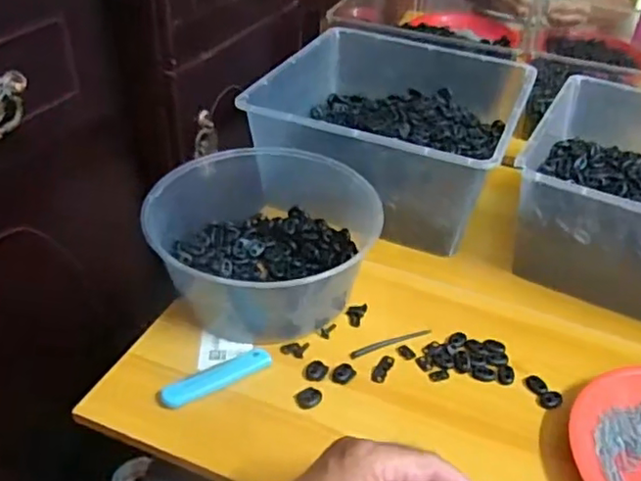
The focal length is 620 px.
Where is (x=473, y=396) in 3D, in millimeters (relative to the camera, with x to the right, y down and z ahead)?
(140, 143, 562)

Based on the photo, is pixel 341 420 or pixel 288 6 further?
pixel 288 6

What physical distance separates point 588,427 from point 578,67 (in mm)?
782

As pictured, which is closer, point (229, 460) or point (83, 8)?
point (229, 460)

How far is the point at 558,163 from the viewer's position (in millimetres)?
731

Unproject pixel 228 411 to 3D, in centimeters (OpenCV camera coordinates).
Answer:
(-8.0, 14.9, 54.2)

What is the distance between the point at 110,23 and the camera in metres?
0.627

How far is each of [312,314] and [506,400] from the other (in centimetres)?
19.8

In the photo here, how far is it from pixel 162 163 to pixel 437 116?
0.353 m

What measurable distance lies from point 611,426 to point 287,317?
30.5cm

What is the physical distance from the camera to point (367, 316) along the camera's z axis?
0.631m

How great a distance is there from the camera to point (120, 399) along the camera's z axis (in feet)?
1.794

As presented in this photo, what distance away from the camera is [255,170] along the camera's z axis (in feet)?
2.476

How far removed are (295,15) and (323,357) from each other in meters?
0.525

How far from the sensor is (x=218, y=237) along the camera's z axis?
69.1 cm

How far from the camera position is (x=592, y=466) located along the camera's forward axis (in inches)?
19.29

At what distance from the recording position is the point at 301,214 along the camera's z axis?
724 millimetres

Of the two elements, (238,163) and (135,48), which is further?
(238,163)

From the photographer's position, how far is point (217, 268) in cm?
66.2

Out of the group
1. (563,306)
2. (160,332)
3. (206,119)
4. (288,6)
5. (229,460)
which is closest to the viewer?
(229,460)

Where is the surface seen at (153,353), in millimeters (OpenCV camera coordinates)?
(-157, 106, 591)

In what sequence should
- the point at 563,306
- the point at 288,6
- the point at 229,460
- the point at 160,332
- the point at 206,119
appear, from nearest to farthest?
the point at 229,460, the point at 160,332, the point at 563,306, the point at 206,119, the point at 288,6

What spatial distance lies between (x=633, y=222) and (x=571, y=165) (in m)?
0.130
